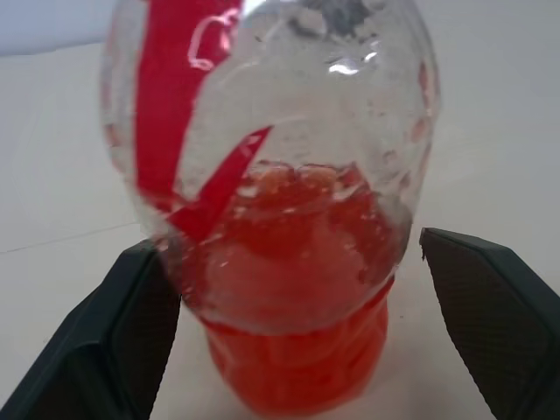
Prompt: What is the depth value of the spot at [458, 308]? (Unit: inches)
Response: 3.2 inches from the camera.

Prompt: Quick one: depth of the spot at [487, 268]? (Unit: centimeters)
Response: 7.1 centimeters, roughly.

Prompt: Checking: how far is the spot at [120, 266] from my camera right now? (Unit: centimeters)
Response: The spot at [120, 266] sits about 7.2 centimeters away.

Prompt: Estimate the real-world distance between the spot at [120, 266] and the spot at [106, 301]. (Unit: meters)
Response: They're about 0.010 meters apart.

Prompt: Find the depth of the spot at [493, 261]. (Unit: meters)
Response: It's about 0.072 meters away.

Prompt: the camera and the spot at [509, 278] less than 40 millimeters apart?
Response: No

